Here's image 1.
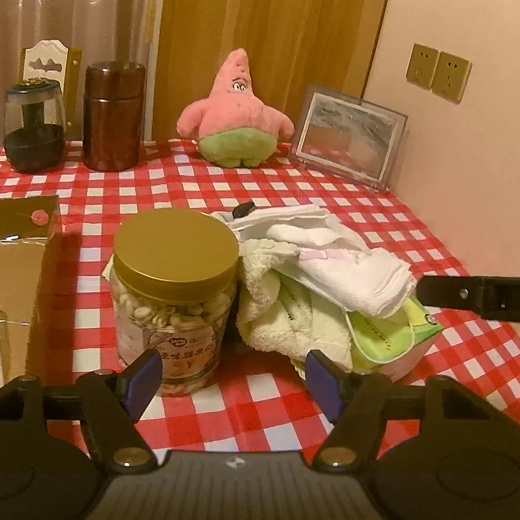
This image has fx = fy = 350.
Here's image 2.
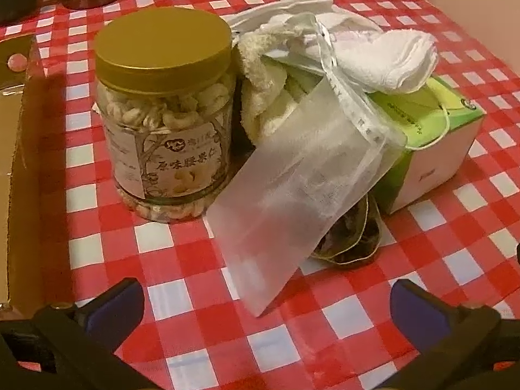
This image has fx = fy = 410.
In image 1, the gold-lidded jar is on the left.
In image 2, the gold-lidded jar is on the left.
